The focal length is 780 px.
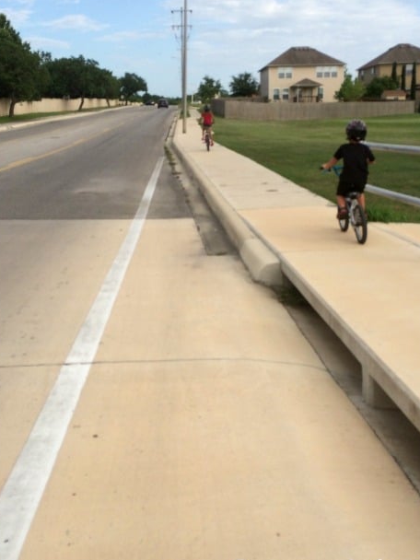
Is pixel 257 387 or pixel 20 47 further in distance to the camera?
pixel 20 47

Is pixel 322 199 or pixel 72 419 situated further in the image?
pixel 322 199

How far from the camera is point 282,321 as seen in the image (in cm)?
663

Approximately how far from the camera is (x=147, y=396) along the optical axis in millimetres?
4884

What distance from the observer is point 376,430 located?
4438 millimetres

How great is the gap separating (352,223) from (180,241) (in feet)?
8.45

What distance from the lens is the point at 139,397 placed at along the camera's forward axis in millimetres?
4870

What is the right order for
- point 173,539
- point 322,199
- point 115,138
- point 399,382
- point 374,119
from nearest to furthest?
point 173,539
point 399,382
point 322,199
point 115,138
point 374,119

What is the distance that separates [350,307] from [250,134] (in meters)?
35.3

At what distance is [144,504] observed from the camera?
142 inches

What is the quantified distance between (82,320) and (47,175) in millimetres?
13649

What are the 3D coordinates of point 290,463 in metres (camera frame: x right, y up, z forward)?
(0.41, -0.93, 3.98)

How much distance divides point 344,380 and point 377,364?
2.06 feet

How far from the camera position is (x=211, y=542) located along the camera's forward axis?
329cm

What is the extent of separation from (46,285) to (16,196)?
26.3ft

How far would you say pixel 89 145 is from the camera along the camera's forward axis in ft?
107

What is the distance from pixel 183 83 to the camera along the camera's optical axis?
152ft

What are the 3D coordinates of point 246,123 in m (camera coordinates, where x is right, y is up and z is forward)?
(2.75, 11.82, 59.08)

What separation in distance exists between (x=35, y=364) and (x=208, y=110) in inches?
854

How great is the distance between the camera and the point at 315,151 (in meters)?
26.4

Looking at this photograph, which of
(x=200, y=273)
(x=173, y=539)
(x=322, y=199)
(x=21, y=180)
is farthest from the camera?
(x=21, y=180)

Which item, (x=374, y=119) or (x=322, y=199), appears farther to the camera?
(x=374, y=119)

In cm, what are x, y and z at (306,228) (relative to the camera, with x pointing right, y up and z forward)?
(123, 65, 994)
